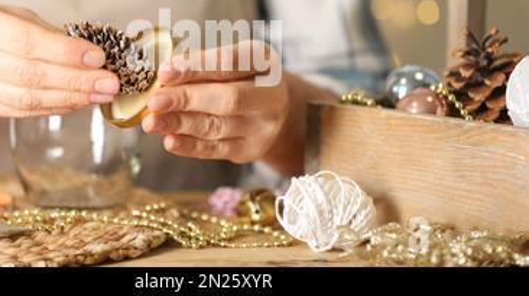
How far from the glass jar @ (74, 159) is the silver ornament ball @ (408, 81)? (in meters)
0.26
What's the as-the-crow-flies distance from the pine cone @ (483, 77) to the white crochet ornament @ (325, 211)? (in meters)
0.16
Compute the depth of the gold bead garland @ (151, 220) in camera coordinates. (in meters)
1.30
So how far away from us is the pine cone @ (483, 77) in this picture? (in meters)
1.27
